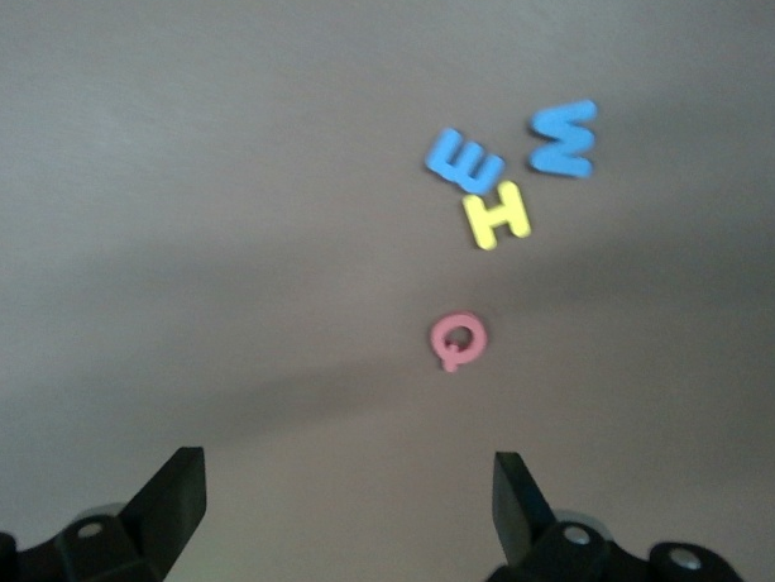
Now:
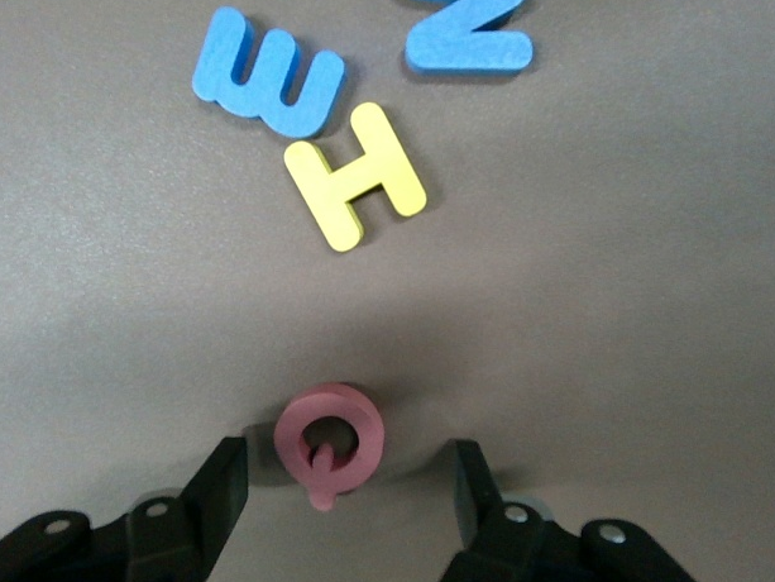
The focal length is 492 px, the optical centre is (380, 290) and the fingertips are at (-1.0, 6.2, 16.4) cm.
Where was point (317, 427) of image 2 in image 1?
[453, 331]
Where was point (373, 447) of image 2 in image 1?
[482, 343]
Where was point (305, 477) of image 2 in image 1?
[442, 354]
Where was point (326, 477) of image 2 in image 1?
[453, 355]
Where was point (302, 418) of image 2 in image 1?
[447, 325]
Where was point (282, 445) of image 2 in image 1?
[433, 337]
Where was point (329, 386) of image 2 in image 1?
[464, 312]
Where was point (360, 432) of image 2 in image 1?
[476, 336]
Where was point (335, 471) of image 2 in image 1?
[458, 353]
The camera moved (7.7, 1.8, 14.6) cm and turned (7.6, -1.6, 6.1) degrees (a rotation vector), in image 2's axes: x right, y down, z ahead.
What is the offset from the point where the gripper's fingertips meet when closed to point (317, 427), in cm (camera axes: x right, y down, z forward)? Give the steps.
Match in image 1: (453, 331)
Lens distortion: small
Without the rotation = (453, 331) rotated by (-7.6, 1.6, -6.1) degrees = (476, 389)
Disparity in x = 476 - 317 = 159 px
Pixels from centre = 476 - 380 = 96 px
Depth = (focal length * move right - pixels from centre * move ahead) / disparity = (492 * 7.7 - 96 * 14.6) / 159 = (3788.4 - 1401.6) / 159 = 2386.8 / 159 = 15.0 cm
Right of the camera = (x - centre x) * depth / focal length = (317 - 380) * 15.0 / 492 = -1.9 cm
Down from the camera = (y - centre y) * depth / focal length = (427 - 290) * 15.0 / 492 = 4.2 cm
Offset = (right, down, depth) - fingertips = (-1.9, 4.2, 15.0) - (-1.0, 6.2, 16.4) = (-0.9, -2.0, -1.4) cm
Would the fingertips close on that exact spot? no
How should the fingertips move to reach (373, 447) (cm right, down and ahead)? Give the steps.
Match in image 1: (482, 343)
Lens distortion: small
Without the rotation = (482, 343) rotated by (-7.6, 1.6, -6.1) degrees = (508, 398)
Disparity in x = 508 - 373 = 135 px
Pixels from centre = 508 - 380 = 128 px
Depth = (focal length * move right - pixels from centre * move ahead) / disparity = (492 * 7.7 - 128 * 14.6) / 135 = (3788.4 - 1868.8) / 135 = 1919.6 / 135 = 14.2 cm
Right of the camera = (x - centre x) * depth / focal length = (373 - 380) * 14.2 / 492 = -0.2 cm
Down from the camera = (y - centre y) * depth / focal length = (447 - 290) * 14.2 / 492 = 4.5 cm
Offset = (right, down, depth) - fingertips = (-0.2, 4.5, 14.2) - (-1.0, 6.2, 16.4) = (0.8, -1.7, -2.2) cm
Would the fingertips close on that exact spot? no
